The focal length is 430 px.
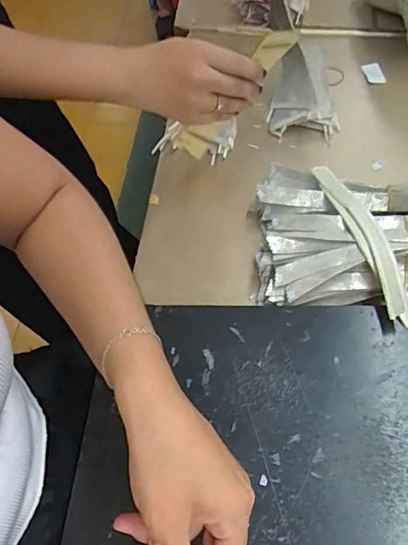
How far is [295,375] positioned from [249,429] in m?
0.06

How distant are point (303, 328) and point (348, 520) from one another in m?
0.17

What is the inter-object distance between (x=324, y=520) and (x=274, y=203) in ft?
1.04

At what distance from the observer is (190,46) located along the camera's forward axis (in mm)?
435

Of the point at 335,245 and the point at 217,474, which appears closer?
the point at 217,474

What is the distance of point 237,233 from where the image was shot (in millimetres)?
501

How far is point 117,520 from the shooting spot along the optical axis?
25.0cm

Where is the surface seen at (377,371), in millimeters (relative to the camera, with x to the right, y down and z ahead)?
(151, 86, 350)

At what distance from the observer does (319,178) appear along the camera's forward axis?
0.48m

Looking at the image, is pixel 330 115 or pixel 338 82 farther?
pixel 338 82

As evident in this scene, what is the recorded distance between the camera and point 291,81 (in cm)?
60.4

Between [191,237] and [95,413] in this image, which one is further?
[191,237]

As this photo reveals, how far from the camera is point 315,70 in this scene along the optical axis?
2.122ft

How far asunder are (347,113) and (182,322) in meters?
0.40

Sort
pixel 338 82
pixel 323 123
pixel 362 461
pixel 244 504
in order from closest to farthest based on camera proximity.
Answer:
1. pixel 244 504
2. pixel 362 461
3. pixel 323 123
4. pixel 338 82

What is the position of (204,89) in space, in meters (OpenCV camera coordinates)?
(0.006, -0.166, 0.445)

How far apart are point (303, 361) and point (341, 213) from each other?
16.6 centimetres

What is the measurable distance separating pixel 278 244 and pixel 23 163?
0.22m

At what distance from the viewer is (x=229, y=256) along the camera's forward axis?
48.0 centimetres

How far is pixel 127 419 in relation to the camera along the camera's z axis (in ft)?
0.79

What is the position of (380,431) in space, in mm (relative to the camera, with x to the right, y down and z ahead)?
(144, 129, 320)

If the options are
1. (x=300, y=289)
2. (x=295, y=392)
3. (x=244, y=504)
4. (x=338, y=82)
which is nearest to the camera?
(x=244, y=504)

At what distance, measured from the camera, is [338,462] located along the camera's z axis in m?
0.31
